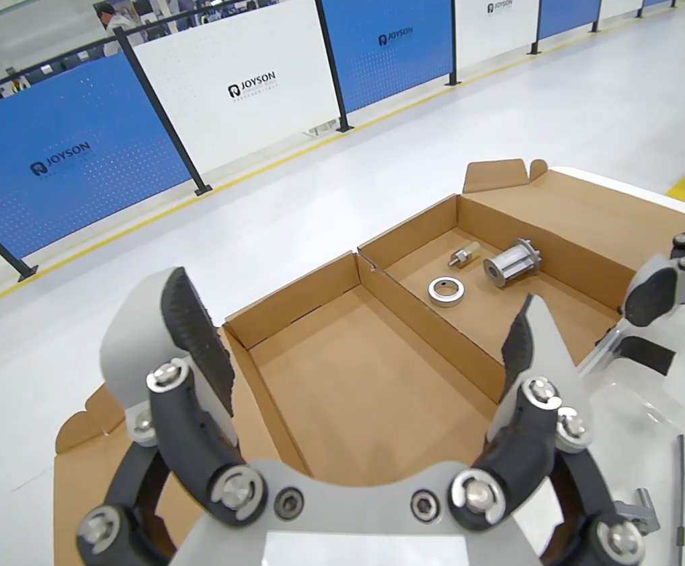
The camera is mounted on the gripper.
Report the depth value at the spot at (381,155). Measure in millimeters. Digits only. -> 2497
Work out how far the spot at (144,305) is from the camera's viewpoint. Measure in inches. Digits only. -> 3.4
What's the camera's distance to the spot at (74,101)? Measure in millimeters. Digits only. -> 2031
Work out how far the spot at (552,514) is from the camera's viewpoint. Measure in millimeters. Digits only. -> 255
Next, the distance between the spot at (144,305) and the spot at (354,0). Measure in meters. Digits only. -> 3.399
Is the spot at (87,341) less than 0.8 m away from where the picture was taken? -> nope
